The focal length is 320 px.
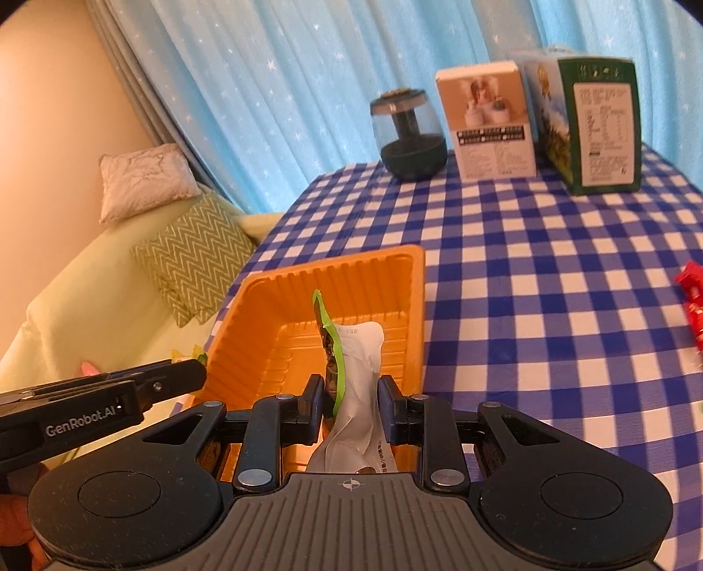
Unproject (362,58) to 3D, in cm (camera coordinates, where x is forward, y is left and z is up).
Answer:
(67.1, -2.9, 63.0)

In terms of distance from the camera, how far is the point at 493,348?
0.909 ft

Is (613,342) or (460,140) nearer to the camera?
(613,342)

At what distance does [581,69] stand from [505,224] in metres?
0.25

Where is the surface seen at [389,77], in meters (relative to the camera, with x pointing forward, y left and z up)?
(0.684, -0.097, 0.573)

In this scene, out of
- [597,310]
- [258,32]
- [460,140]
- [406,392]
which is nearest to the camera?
[406,392]

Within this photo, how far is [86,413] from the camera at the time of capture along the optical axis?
0.08 m

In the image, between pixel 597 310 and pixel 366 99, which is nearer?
pixel 597 310

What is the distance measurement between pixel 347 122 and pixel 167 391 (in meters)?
0.94

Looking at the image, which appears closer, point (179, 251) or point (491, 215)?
point (491, 215)

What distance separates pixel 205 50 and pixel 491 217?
3.768ft

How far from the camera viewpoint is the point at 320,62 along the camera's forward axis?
0.73m

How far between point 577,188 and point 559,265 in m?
0.17

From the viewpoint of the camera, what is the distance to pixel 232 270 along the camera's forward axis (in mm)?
1173

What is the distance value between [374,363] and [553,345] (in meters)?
0.20

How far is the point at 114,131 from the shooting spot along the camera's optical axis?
43.46 inches

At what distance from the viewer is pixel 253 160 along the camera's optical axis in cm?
117.3

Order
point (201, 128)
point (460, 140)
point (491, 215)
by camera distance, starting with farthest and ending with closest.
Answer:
point (201, 128), point (460, 140), point (491, 215)

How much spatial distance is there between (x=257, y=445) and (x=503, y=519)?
55 millimetres

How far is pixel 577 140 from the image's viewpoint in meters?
0.32

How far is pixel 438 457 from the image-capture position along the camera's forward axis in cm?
6.4

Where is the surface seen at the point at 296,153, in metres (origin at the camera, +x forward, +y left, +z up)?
(1.024, 0.184, 0.508)

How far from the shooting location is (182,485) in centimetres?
5.0
